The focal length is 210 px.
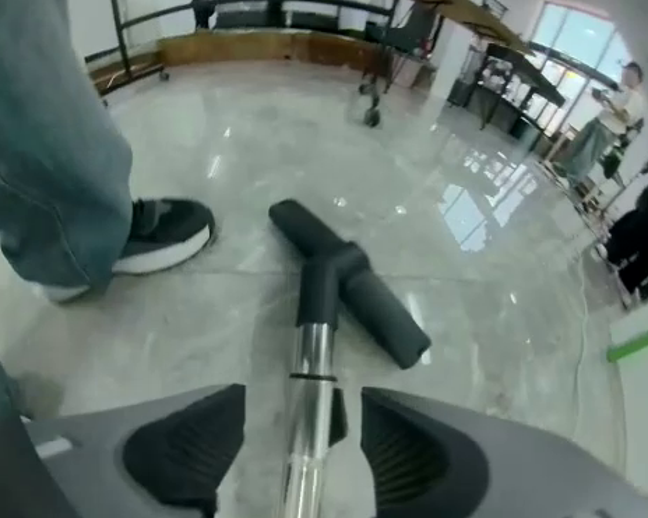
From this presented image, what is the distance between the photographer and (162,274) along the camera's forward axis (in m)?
0.22

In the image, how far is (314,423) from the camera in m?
0.13

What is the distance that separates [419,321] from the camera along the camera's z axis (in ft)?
0.87

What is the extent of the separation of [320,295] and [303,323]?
0.03 m

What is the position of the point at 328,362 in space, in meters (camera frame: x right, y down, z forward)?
(0.005, 0.086, 0.163)

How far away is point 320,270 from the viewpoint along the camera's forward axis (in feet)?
0.67

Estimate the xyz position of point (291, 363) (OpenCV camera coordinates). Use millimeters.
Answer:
(-33, 108, 198)

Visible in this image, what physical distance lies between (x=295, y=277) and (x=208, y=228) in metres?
0.13

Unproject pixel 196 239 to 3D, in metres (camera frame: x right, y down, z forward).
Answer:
(-0.156, -0.027, 0.232)

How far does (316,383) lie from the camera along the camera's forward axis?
0.489ft

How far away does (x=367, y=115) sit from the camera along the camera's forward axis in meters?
0.61

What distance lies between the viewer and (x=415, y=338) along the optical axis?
0.20 m

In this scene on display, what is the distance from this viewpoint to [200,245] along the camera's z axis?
23.9 centimetres

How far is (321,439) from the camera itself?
0.423 feet
